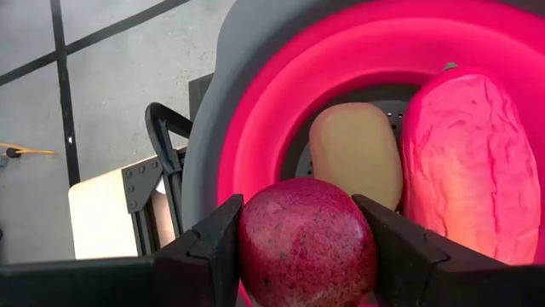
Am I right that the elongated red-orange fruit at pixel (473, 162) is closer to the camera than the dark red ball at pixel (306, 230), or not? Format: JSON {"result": false}
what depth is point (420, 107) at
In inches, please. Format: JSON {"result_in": 5.3}
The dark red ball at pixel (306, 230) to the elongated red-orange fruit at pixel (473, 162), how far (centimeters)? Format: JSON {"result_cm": 8.9}
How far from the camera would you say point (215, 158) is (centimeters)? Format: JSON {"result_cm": 13.5}
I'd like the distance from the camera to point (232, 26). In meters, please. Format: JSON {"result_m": 0.136}
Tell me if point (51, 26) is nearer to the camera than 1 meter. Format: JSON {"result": false}
